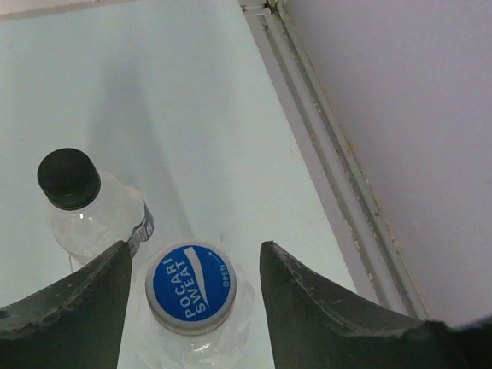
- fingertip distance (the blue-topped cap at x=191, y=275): 3.4 cm
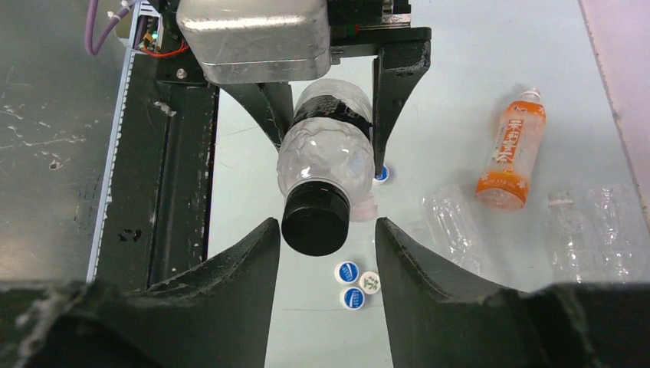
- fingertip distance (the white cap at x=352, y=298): 30.2 cm
